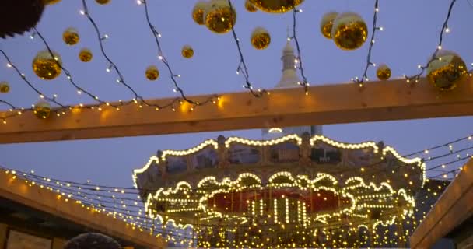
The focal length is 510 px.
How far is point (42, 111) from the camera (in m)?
4.602
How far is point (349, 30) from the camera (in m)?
2.799
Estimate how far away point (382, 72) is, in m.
3.971
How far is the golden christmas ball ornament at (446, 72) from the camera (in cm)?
359.8
